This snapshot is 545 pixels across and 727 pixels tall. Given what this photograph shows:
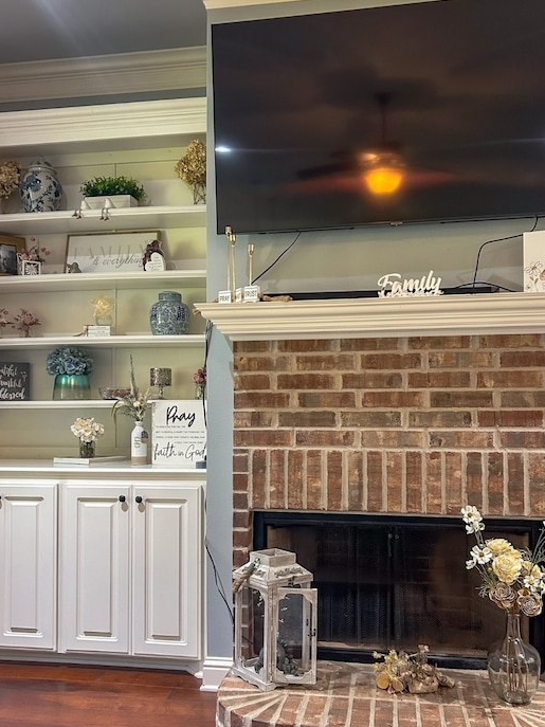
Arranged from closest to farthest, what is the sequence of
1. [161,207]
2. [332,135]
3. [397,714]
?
[397,714] → [332,135] → [161,207]

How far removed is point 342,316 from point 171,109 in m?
1.36

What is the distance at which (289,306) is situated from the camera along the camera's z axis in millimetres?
2273

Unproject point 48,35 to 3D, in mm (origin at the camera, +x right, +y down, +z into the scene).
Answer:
(-1041, -1520, 3030)

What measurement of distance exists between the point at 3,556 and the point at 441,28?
2.73 metres

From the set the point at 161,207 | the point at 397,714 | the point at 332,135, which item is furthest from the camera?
the point at 161,207

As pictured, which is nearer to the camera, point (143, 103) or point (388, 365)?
point (388, 365)

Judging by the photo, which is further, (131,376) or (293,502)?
(131,376)

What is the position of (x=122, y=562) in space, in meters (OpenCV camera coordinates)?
(-0.63, 0.83, 2.65)

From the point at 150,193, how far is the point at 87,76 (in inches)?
26.7

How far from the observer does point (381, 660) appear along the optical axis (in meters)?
2.38

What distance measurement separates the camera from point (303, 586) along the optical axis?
2.23m

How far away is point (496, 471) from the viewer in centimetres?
231

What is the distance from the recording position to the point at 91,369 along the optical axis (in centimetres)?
317

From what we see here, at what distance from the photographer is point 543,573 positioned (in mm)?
2074

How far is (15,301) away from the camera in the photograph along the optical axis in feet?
11.0

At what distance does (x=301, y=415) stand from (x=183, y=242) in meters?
1.20

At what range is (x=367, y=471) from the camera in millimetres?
2397

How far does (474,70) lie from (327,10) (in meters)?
0.64

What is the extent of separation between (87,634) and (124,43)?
2698 mm

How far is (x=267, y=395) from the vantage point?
8.20 feet

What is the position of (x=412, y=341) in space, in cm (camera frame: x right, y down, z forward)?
(52, -8, 240)

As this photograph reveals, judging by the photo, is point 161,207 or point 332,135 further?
point 161,207
